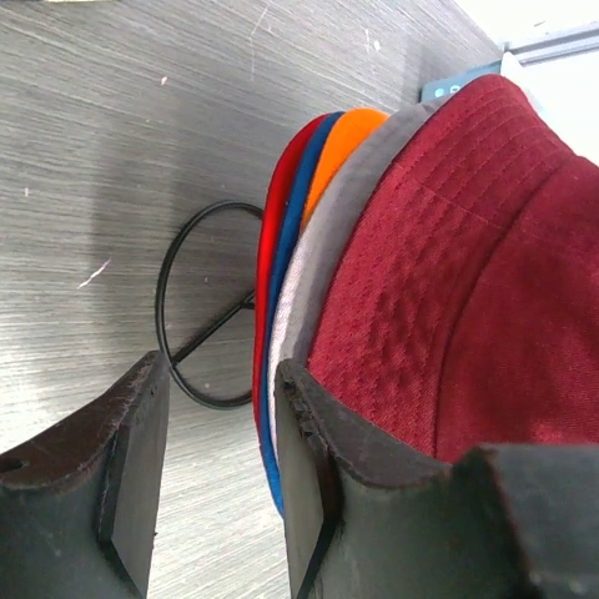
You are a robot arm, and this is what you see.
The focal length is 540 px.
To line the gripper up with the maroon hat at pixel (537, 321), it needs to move 107 mm to the right.
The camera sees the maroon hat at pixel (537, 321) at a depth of 181 mm.
